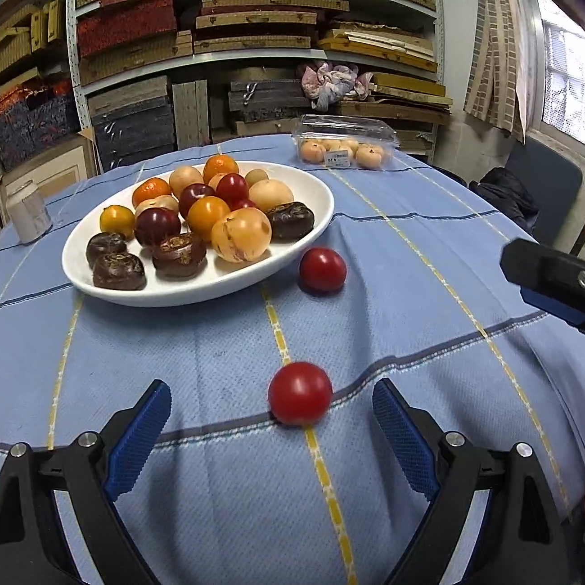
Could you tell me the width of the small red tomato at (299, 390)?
3 centimeters.

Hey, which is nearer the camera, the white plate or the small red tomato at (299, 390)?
The small red tomato.

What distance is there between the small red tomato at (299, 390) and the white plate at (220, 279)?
7 centimeters.

